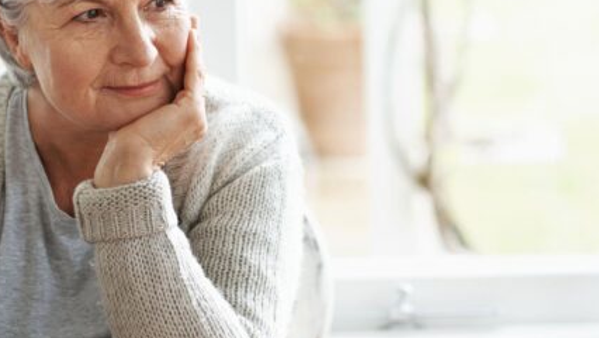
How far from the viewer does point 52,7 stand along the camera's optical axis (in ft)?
5.15

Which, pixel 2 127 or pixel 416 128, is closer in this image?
pixel 2 127

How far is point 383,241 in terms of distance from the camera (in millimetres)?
2443

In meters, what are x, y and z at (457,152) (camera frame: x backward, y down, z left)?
(-2.53, -0.03, -0.30)

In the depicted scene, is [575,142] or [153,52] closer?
[153,52]

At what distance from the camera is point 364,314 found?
2.25 metres

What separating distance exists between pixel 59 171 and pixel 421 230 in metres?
0.92

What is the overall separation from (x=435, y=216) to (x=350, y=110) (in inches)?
15.3

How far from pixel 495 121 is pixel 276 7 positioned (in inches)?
23.8

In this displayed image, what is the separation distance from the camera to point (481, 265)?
2337 millimetres

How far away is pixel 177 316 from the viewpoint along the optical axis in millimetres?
1495

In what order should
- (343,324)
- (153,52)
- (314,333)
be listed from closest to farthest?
1. (153,52)
2. (314,333)
3. (343,324)

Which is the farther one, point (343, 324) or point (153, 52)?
point (343, 324)

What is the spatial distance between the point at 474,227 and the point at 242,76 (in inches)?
24.1

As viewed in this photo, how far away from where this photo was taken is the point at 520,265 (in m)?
2.33

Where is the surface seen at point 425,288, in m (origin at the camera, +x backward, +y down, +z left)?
(-2.26, 0.20, -0.21)

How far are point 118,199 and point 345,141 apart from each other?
133 centimetres

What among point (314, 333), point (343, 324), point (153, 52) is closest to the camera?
point (153, 52)

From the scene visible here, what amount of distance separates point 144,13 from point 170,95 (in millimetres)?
111

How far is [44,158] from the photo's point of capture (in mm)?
1744

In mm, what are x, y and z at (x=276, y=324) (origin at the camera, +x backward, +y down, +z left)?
(-1585, 183, 28)

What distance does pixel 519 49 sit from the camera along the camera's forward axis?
8.15ft

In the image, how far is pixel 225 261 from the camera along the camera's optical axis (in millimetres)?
1584
